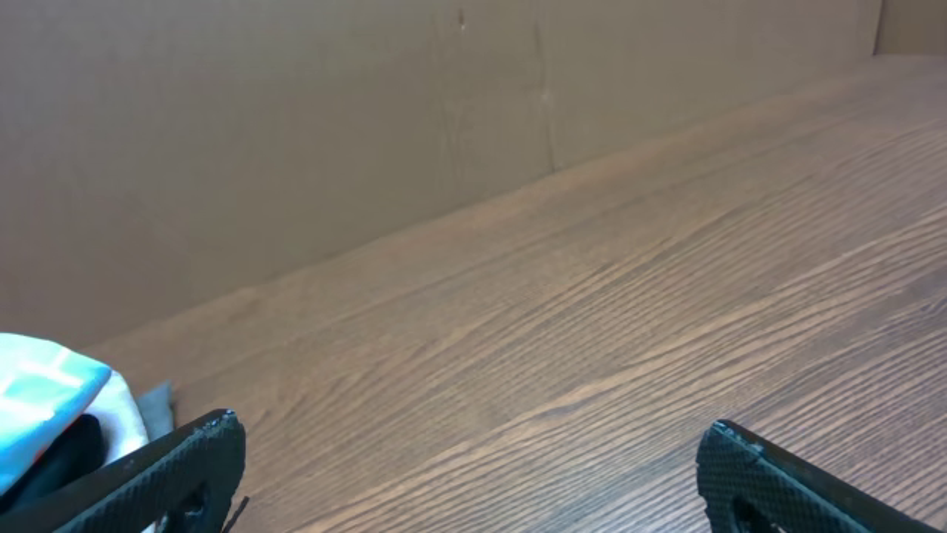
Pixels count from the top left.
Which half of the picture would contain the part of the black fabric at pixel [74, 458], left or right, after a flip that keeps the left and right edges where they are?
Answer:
left
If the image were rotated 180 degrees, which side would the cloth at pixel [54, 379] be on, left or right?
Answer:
right
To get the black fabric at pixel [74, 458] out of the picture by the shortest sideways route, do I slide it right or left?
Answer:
left
